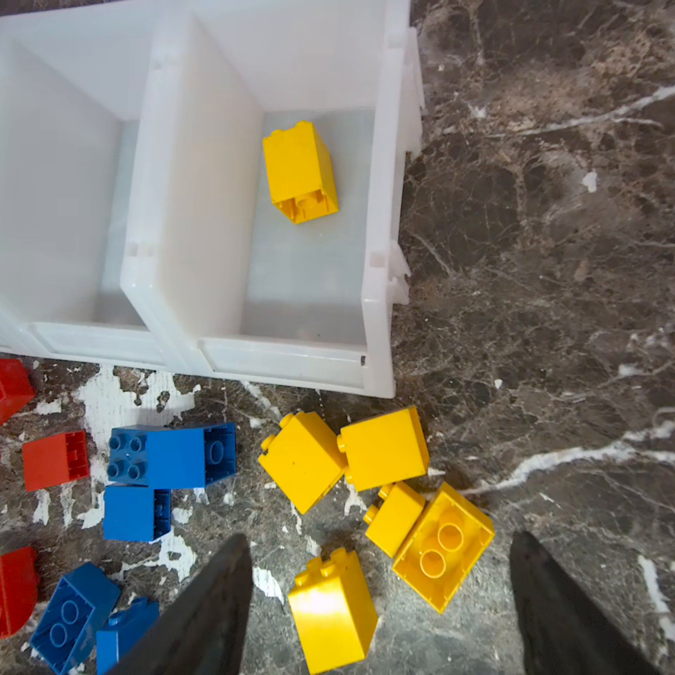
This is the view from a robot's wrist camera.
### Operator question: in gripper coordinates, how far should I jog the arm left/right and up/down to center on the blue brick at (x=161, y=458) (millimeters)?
126 millimeters left and 73 millimeters down

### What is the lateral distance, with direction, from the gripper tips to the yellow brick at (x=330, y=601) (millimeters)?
23 millimeters left

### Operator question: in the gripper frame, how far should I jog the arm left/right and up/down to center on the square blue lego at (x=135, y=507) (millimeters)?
154 millimeters left and 113 millimeters down

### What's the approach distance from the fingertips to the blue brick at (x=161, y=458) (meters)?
about 0.110 meters

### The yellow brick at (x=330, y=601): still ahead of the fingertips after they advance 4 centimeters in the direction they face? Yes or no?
yes

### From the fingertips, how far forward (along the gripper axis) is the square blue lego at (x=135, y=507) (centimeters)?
about 11.2 centimeters

